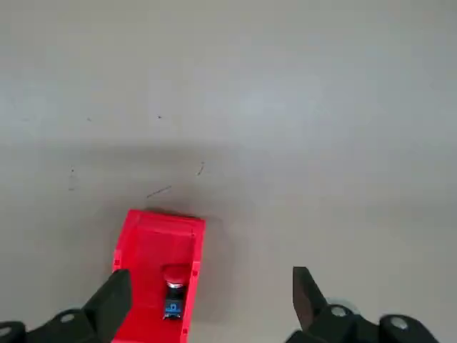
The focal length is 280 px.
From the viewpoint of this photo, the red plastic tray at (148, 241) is 429 mm away.
